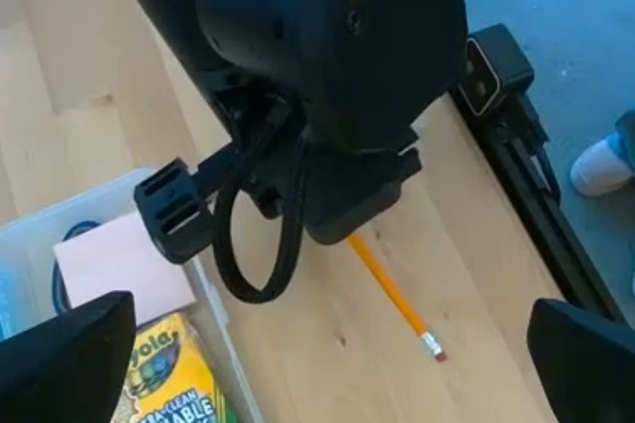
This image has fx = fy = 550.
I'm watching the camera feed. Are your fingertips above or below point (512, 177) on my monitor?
below

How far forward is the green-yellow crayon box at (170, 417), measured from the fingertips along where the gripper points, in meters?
0.163 metres

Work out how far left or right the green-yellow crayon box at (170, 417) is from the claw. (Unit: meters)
left 0.077 metres

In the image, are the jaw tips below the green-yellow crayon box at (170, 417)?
no

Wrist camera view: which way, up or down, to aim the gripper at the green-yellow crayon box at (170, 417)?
down

